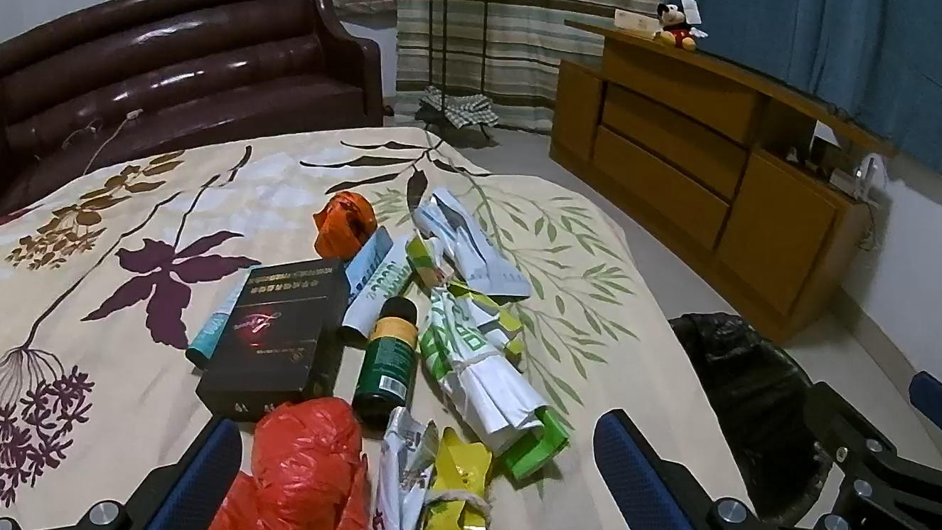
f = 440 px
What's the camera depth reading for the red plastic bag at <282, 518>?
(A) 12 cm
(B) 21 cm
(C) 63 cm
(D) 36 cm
A
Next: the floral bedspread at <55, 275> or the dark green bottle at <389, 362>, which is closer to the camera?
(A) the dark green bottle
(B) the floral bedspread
A
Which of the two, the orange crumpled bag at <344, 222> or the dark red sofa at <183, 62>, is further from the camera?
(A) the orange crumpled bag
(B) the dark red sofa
B
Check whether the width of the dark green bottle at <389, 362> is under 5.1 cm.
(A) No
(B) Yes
B
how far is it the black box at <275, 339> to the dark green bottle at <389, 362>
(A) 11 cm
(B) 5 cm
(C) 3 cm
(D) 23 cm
B
